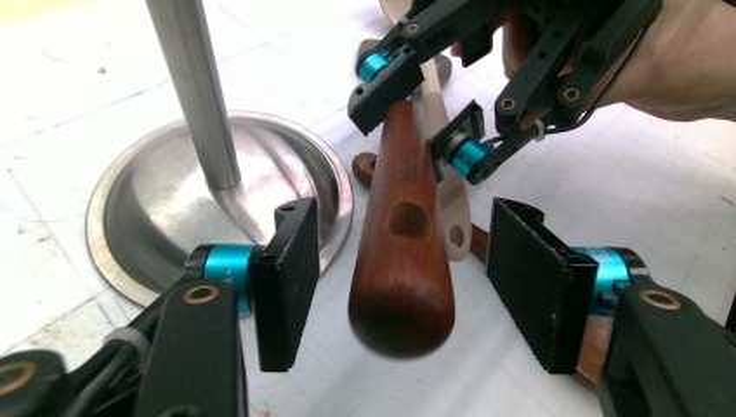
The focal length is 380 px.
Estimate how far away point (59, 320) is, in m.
0.18
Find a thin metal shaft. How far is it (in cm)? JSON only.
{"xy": [188, 37], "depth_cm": 13.8}
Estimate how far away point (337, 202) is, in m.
0.23
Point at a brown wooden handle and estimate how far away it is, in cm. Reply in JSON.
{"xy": [401, 299], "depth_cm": 6.8}
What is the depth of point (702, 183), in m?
0.29
